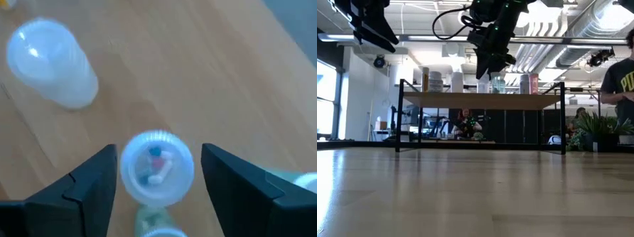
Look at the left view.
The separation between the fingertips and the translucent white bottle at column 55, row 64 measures 2.5 inches.
